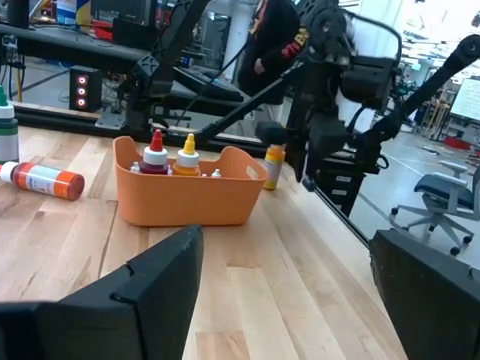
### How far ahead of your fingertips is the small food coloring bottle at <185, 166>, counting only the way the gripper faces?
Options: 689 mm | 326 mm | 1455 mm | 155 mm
326 mm

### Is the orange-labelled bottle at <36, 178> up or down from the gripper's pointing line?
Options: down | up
down

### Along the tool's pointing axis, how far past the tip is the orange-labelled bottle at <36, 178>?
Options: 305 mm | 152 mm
305 mm

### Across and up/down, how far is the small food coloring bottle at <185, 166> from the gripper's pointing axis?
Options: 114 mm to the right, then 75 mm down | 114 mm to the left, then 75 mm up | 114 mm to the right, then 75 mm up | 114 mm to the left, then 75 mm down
114 mm to the left, then 75 mm down

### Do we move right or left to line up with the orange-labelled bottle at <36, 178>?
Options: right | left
left

